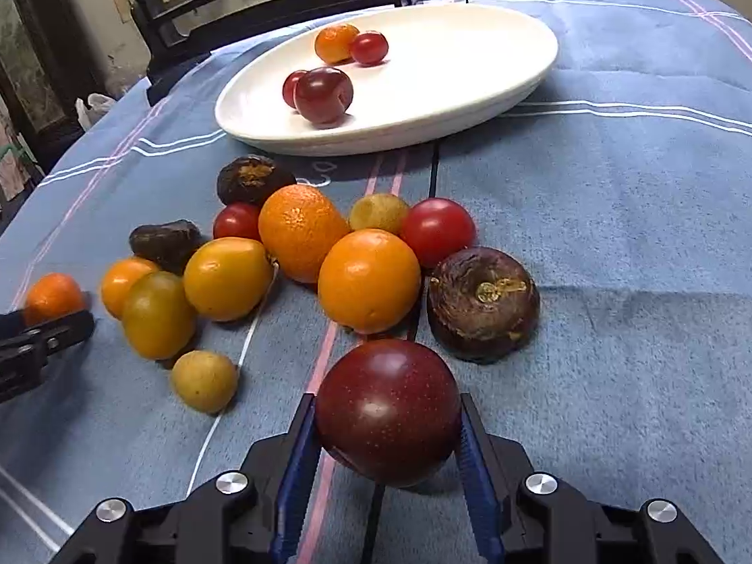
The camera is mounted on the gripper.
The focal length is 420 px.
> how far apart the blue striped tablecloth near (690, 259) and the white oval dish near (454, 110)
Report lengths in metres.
As the crow flies, the blue striped tablecloth near (690, 259) to the white oval dish near (454, 110) is 0.130 m.
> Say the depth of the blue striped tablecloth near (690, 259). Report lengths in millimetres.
The z-distance from the camera to the blue striped tablecloth near (690, 259) is 144 mm.
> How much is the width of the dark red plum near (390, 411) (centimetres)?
A gripper closing on the dark red plum near (390, 411) needs an opening of about 3.8 cm.
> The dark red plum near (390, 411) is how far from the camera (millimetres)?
The camera is separated from the dark red plum near (390, 411) by 97 mm.
